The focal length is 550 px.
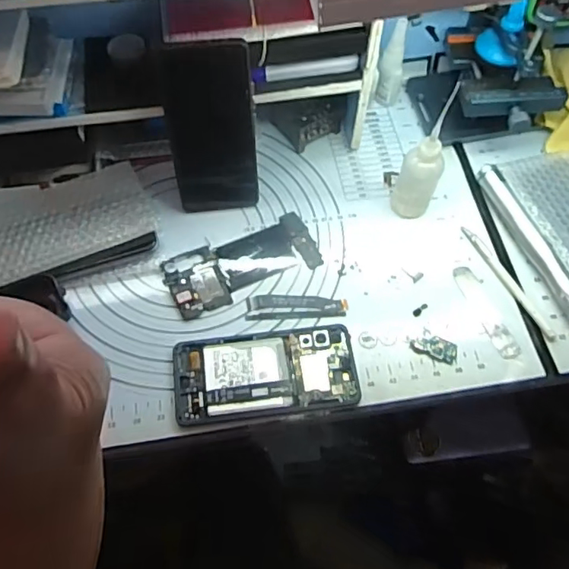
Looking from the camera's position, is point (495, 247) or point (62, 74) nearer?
point (62, 74)

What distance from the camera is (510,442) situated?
2.963ft

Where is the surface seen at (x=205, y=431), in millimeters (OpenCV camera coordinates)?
(-63, 119, 440)

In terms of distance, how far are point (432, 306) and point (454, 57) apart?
270 mm

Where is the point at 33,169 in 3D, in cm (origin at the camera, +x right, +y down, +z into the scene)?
(-26.2, -12.1, 57.2)

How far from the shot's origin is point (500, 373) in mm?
471

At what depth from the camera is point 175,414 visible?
446 mm

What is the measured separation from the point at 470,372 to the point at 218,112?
0.327 metres

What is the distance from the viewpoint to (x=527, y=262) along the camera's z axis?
0.522m

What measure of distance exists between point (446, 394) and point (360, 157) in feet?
0.857

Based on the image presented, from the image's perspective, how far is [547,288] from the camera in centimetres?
50.7

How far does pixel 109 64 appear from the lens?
1.630 feet

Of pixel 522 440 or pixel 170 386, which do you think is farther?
pixel 522 440

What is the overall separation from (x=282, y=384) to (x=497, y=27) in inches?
15.68

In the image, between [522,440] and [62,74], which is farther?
[522,440]

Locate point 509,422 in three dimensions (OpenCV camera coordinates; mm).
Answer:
(374, 230, 910)

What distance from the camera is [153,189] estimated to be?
547 millimetres

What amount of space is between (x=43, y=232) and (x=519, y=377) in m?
0.441

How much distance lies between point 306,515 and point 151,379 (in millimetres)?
548

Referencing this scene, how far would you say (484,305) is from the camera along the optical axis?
19.82 inches

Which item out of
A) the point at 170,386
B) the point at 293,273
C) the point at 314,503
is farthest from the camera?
the point at 314,503

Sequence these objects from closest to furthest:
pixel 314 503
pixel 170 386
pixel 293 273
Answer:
pixel 170 386 → pixel 293 273 → pixel 314 503

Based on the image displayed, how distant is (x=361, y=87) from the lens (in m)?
0.506
